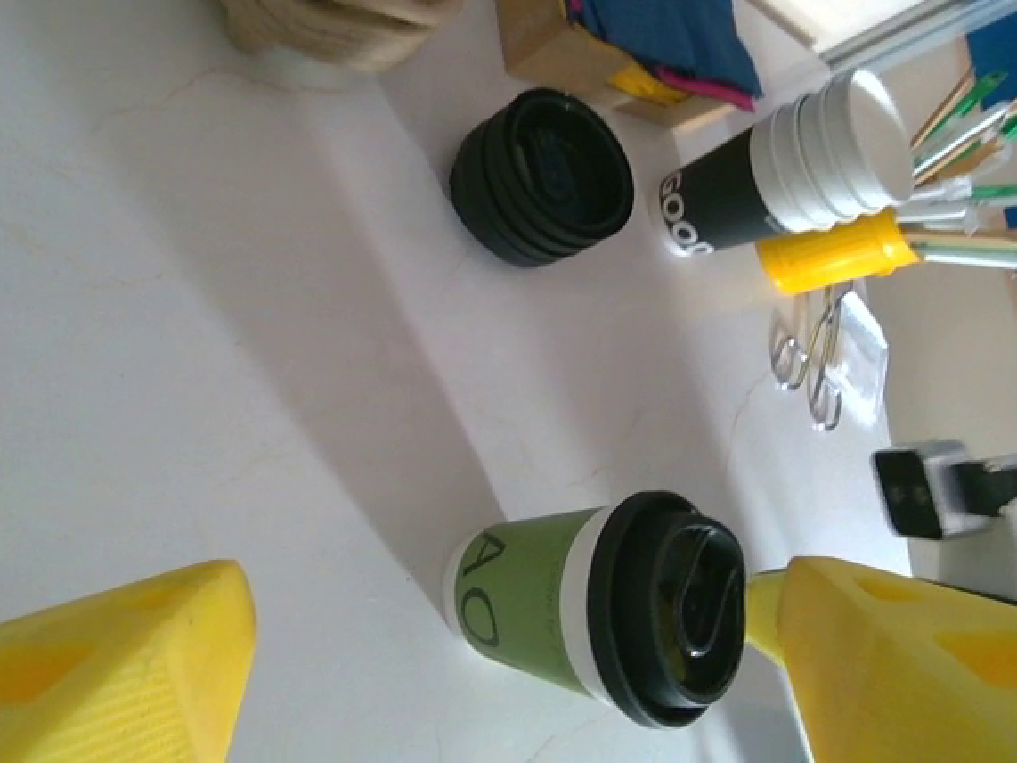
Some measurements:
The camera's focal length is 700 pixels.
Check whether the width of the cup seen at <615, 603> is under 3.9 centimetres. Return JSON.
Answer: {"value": false}
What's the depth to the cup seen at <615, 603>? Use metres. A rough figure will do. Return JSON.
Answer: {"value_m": 0.26}
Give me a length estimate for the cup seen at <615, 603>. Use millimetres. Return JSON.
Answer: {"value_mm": 125}
